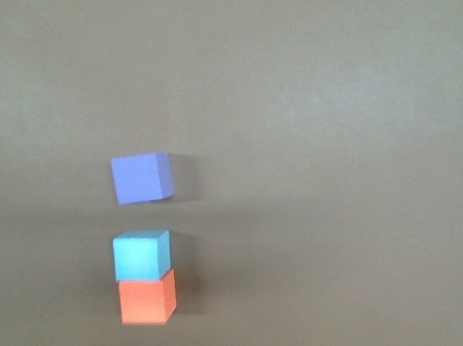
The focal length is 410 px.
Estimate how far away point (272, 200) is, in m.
0.588
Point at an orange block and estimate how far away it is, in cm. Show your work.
Position in the image: (148, 301)
Endpoints: (121, 300), (175, 296)
Apparent size = √((175 − 121)² + (300 − 296)²) = 54 px
True size ≈ 7.5 cm
Distance from the camera = focal length × true size ÷ apparent size = 410 × 7.5 ÷ 54 = 56.9 cm
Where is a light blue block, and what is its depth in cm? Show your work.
Position in the image: (141, 250)
Endpoints: (114, 255), (170, 255)
Apparent size = 170 − 114 = 56 px
True size ≈ 7.7 cm
Distance from the camera = focal length × true size ÷ apparent size = 410 × 7.7 ÷ 56 = 56.4 cm
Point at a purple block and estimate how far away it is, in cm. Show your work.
Position in the image: (141, 176)
Endpoints: (114, 182), (171, 174)
Apparent size = √((171 − 114)² + (182 − 174)²) = 58 px
True size ≈ 7.6 cm
Distance from the camera = focal length × true size ÷ apparent size = 410 × 7.6 ÷ 58 = 53.7 cm
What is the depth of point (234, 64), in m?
0.553
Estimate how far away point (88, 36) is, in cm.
55.7
